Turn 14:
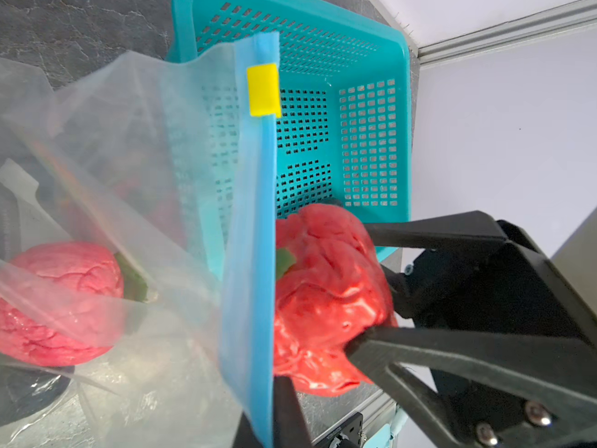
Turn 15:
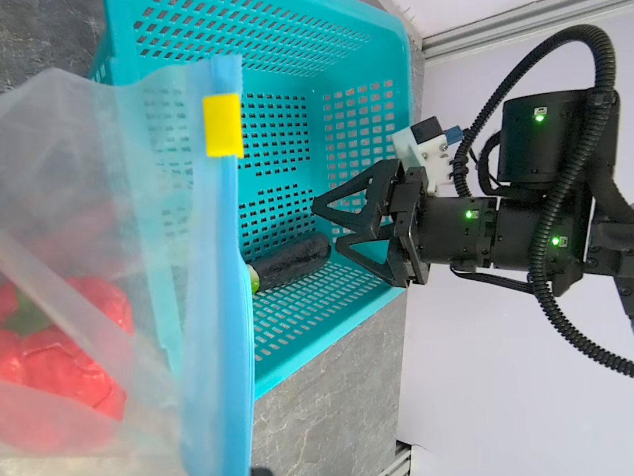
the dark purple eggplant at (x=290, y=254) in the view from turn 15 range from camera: 16.1 in.
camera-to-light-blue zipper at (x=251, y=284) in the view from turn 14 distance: 3.1 in.
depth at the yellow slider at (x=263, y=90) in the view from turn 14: 3.3 in.
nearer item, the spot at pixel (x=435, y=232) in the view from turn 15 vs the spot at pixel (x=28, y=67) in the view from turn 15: The spot at pixel (x=28, y=67) in the view from turn 15.
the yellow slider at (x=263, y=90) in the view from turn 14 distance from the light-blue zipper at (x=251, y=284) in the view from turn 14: 1.9 in.
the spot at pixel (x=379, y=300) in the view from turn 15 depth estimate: 16.0 in.
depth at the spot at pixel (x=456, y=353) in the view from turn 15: 30.3 in.
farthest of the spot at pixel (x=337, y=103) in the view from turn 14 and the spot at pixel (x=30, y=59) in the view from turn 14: The spot at pixel (x=337, y=103) in the view from turn 14.
